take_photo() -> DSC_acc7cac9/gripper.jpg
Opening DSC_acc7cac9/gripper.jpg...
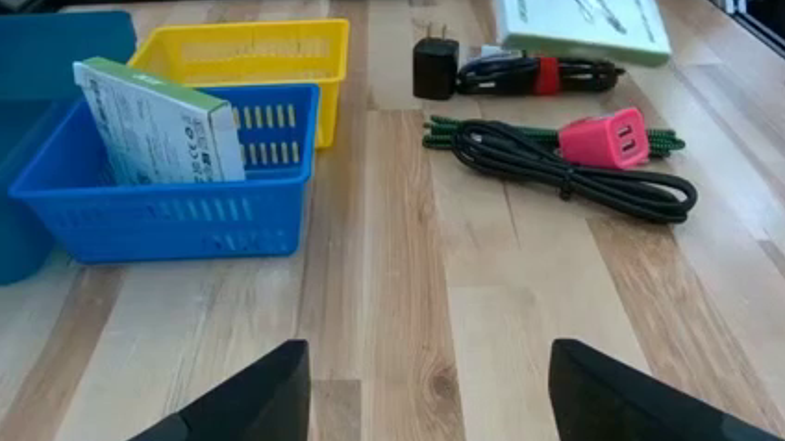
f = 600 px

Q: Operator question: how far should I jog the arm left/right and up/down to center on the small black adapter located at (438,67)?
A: Right by 1.3 inches and up by 1.5 inches
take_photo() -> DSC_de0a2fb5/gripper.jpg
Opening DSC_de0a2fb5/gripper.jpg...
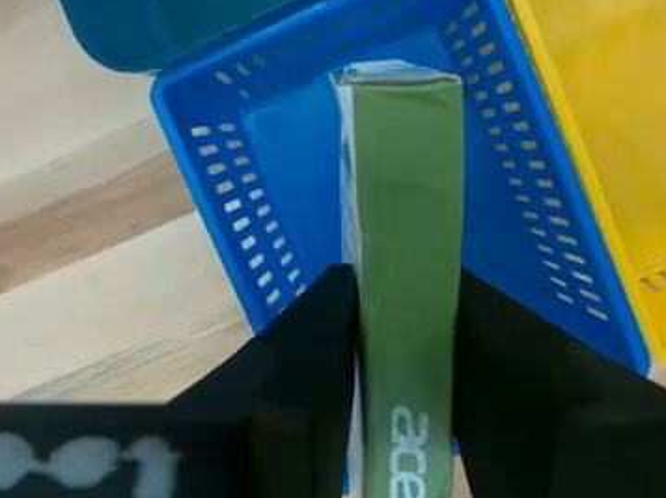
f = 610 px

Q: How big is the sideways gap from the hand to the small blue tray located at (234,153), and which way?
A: Left by 2.1 inches
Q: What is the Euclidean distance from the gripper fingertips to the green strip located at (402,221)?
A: About 1.3 inches
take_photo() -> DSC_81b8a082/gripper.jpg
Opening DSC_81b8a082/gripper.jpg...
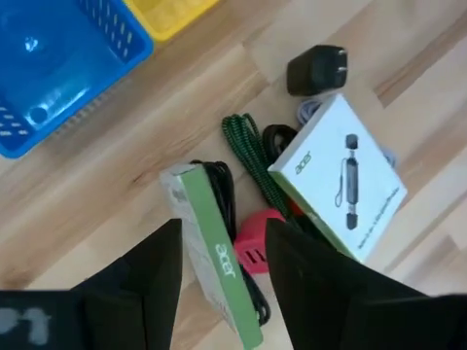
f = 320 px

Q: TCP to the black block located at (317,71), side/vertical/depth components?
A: Right by 3.2 inches, up by 2.0 inches and forward by 6.3 inches
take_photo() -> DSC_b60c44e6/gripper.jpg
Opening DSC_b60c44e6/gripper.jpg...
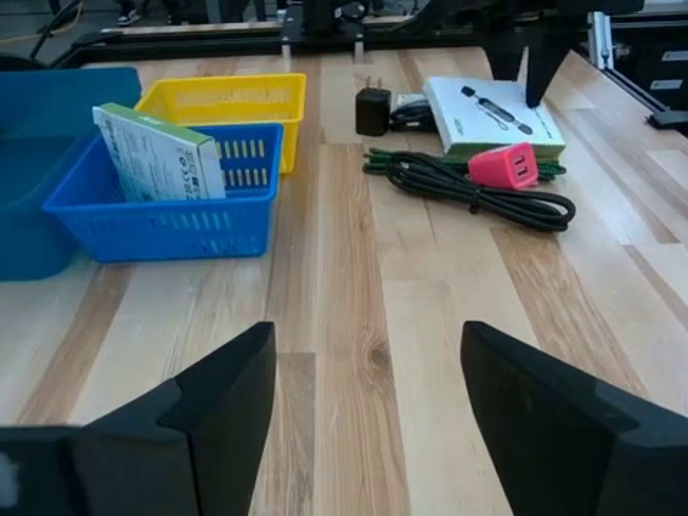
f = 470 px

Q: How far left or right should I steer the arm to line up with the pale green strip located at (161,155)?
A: Left by 5.0 inches
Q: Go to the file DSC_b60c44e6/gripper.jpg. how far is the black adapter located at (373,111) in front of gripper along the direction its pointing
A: About 15.6 inches
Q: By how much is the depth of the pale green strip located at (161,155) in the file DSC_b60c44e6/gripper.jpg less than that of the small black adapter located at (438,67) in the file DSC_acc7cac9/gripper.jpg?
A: 6.0 inches
